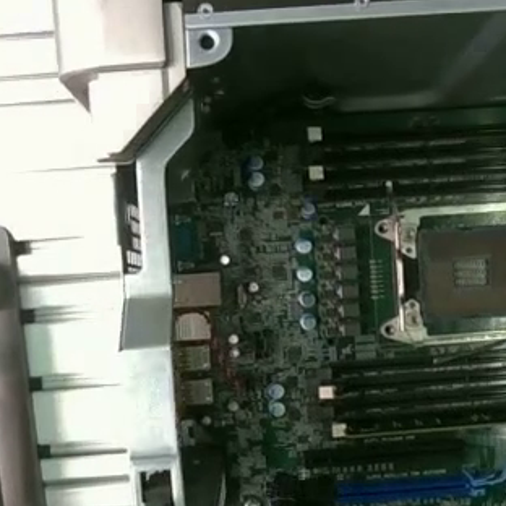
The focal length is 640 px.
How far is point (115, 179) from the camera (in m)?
0.216
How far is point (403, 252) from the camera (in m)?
0.352
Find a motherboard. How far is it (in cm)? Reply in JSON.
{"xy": [448, 315], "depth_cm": 35.3}
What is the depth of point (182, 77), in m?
0.203
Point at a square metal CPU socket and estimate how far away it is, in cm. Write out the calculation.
Position in the image: (469, 266)
Edge pixels: (468, 229), (474, 317)
Size in pixels = √((474 - 468)² + (317 - 229)²) = 88 px
Physical size ≈ 4.8 cm
Depth = focal length · physical size / size in pixels = 640 · 4.8 / 88 = 34.9 cm
